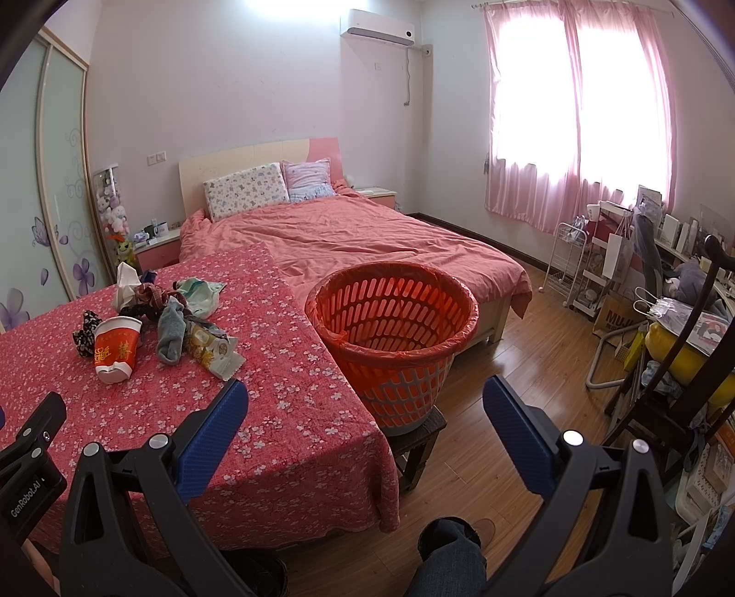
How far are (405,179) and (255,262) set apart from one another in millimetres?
2952

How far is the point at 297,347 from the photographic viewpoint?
34.1cm

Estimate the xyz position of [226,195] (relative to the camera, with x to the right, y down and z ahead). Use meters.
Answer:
(-1.102, -0.811, 1.920)

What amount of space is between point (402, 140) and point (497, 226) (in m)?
1.44

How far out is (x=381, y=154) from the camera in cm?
279.5

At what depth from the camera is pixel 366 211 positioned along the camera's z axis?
192.3 cm

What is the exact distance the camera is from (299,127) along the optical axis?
2.22m

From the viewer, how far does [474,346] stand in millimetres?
1403

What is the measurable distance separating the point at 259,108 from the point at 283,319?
96.22 inches

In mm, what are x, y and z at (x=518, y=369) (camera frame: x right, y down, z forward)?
(757, 351, 1243)

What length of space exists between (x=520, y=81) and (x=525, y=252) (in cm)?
162.7

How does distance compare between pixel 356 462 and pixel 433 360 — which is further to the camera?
pixel 433 360

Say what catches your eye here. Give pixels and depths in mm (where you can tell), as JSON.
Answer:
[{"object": "orange bin", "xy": [389, 339], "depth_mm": 636}, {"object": "cup", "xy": [116, 348]}, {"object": "bed", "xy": [368, 237], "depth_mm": 1465}]

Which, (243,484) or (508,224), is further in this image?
(508,224)

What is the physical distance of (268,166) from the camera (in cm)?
207.9

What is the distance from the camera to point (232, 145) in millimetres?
1978

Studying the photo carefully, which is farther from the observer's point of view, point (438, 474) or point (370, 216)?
point (370, 216)

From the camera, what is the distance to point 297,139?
7.280ft
